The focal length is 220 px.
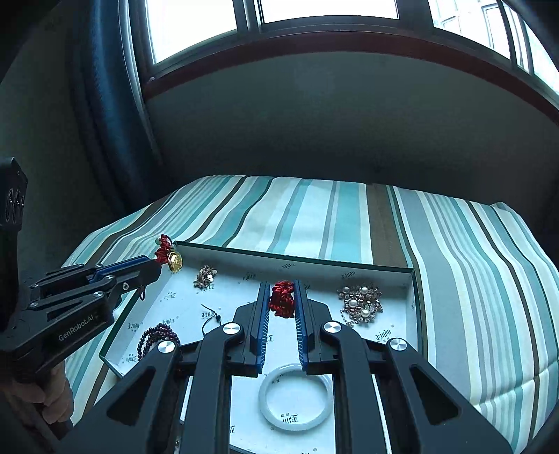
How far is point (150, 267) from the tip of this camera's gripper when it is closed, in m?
0.105

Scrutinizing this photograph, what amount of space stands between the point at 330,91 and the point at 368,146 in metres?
0.210

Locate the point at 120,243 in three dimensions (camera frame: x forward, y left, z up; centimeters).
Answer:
(38.2, 36.4, -2.1)

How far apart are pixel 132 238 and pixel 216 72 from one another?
23.32 inches

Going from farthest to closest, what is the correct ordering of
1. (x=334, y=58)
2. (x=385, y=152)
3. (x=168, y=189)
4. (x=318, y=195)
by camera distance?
(x=168, y=189) → (x=385, y=152) → (x=334, y=58) → (x=318, y=195)

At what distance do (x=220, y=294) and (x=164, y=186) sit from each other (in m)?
0.812

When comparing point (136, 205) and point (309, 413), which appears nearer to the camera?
point (309, 413)

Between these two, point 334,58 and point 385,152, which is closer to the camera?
point 334,58

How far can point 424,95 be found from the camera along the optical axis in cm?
42.1

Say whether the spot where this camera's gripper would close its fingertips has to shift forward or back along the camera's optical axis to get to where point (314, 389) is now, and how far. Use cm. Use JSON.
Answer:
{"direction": "forward", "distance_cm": 3.1}

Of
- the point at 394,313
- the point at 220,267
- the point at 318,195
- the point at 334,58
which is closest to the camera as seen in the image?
the point at 394,313

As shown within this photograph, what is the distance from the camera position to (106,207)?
706mm

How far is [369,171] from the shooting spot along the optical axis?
2.126 feet

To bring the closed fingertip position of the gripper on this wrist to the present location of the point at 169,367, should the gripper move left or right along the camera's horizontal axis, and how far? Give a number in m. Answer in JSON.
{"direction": "left", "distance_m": 0.036}

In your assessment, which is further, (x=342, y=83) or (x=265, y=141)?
(x=265, y=141)

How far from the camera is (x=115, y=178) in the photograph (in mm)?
644

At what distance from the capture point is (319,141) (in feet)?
2.087

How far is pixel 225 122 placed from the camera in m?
0.672

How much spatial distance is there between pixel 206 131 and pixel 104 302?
78.6 centimetres

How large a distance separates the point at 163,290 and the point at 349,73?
685mm

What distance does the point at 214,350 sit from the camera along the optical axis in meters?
0.062

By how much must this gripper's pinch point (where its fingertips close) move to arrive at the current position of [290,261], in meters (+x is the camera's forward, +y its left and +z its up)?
(0.124, -0.010, 0.004)

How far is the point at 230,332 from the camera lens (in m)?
0.072

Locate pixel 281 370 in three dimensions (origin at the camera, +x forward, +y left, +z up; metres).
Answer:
(0.172, 0.000, -0.127)

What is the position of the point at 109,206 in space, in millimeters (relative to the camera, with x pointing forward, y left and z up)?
(718, 764, 122)

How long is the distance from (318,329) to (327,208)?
0.315 meters

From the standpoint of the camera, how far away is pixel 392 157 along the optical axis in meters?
0.589
